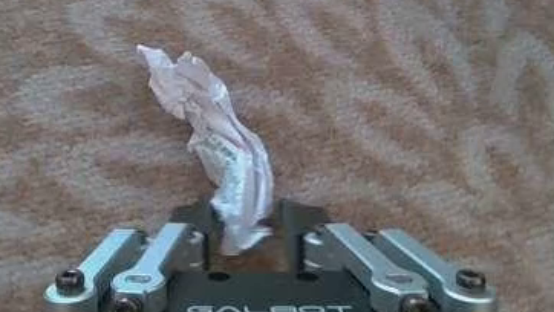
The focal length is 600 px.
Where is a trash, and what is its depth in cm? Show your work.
Pixel: (202, 113)
Edges: (180, 57), (263, 238)
Apparent size = sqrt((263 - 180)**2 + (238 - 57)**2) = 199 px
Real size ~ 8.0 cm
Distance = focal length * real size / apparent size = 600 * 8.0 / 199 = 24.1 cm
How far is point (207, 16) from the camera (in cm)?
28.4
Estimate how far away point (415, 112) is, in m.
0.257
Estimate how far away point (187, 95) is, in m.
0.240
